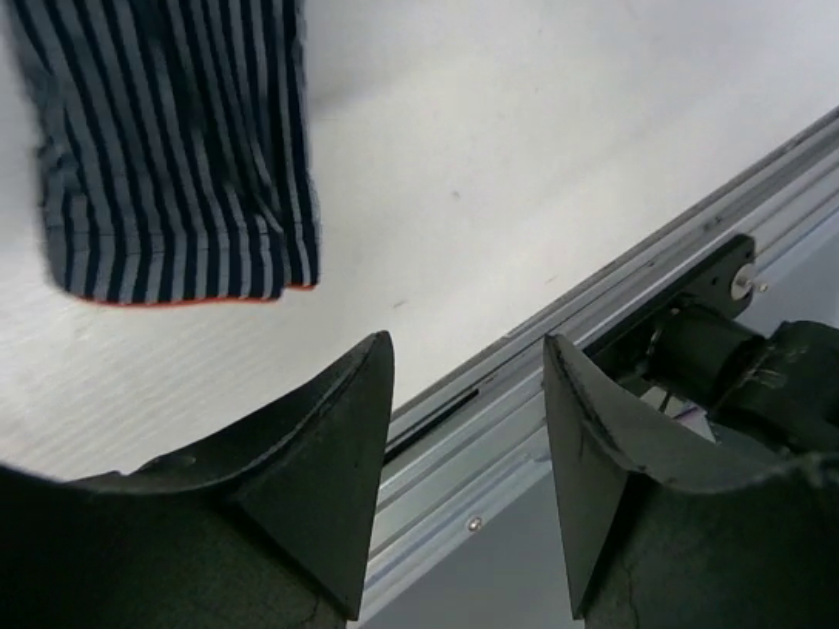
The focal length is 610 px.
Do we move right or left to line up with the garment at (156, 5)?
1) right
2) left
2

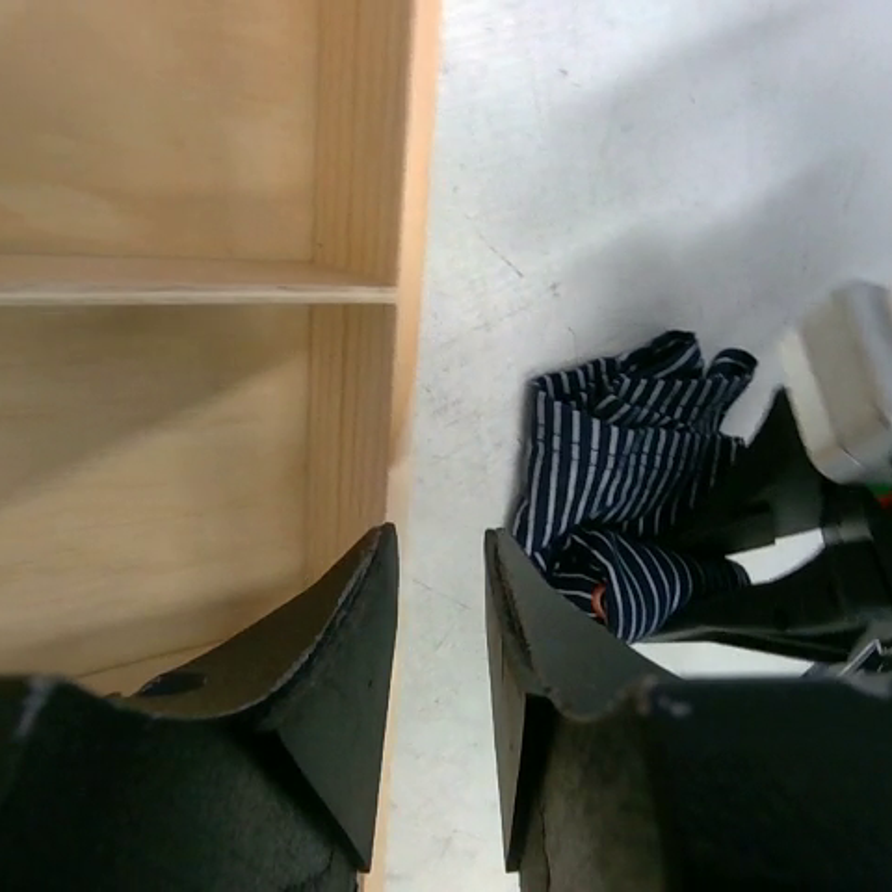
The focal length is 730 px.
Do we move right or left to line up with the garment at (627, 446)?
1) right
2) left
1

